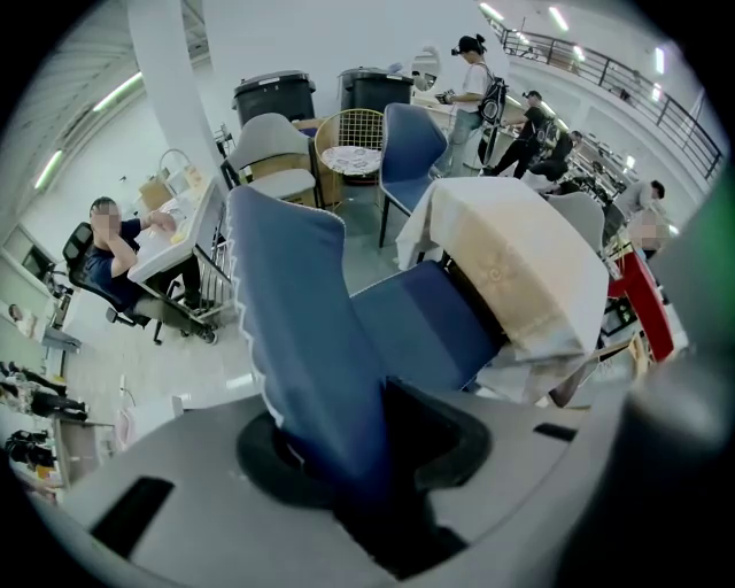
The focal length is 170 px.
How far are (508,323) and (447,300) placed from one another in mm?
192

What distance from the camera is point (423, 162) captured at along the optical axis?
0.809 m

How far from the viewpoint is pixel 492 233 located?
1.173 ft

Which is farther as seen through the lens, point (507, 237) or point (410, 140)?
point (410, 140)

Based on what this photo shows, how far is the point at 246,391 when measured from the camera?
0.943m

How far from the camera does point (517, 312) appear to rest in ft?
1.171

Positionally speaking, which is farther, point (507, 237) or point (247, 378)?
point (247, 378)

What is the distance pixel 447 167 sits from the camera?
2083 millimetres

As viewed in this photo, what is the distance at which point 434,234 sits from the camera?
562mm

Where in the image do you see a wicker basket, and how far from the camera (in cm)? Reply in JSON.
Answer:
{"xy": [351, 142], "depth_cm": 123.5}

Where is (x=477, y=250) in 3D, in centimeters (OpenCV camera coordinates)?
(30.9, -11.9, 41.8)

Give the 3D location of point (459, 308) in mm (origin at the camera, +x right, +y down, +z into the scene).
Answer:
(302, 45, 506)

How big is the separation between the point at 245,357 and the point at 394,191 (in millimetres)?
1430

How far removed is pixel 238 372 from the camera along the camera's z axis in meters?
0.996

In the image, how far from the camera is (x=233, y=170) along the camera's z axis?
0.712 metres

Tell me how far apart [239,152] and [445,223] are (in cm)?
116.2

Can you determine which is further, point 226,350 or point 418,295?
point 226,350

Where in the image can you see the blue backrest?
(304, 334)

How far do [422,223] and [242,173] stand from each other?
235.5 cm
